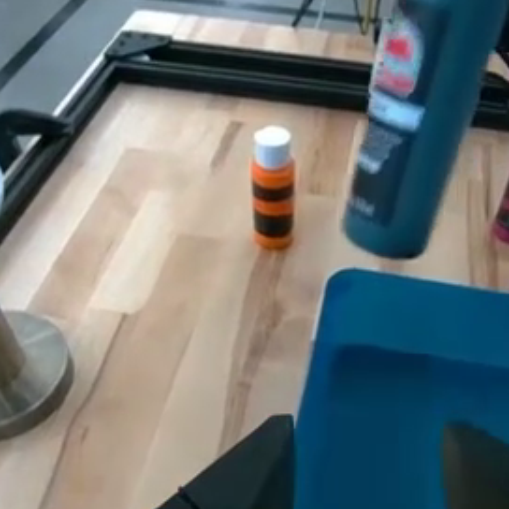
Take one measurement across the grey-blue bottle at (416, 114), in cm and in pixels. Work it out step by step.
True size ≈ 4.8 cm
Endpoints: (368, 98), (464, 131)
Size in pixels = √((464 - 368)² + (131 - 98)²) = 102 px
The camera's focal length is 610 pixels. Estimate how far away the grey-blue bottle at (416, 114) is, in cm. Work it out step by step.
Distance = focal length × true size / size in pixels = 610 × 4.8 / 102 = 28.7 cm
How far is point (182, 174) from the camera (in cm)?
57.7
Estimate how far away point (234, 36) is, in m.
0.734
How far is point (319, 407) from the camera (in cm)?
41.2
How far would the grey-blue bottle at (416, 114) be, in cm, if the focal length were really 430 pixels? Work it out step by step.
Distance = focal length × true size / size in pixels = 430 × 4.8 / 102 = 20.2 cm
